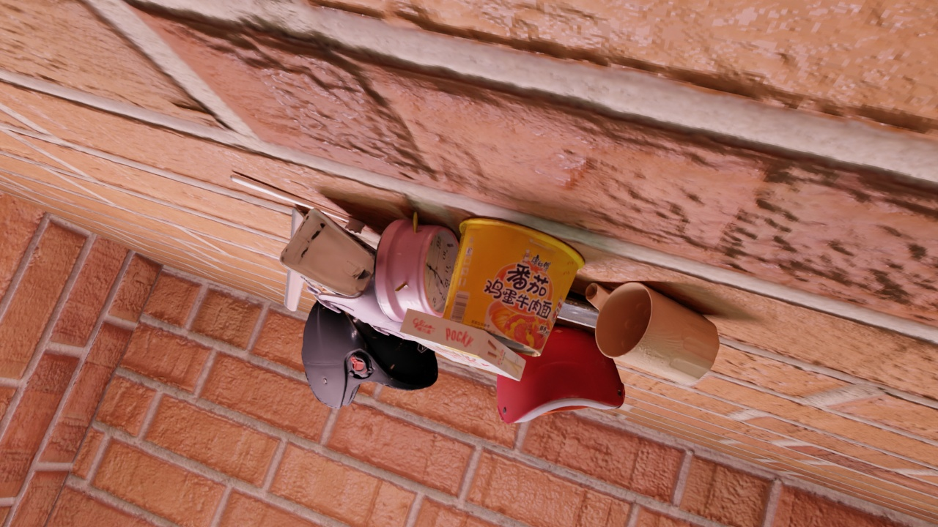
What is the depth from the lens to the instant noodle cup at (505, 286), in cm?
70.1
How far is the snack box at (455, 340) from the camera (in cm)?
68.3
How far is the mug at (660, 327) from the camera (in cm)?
73.7
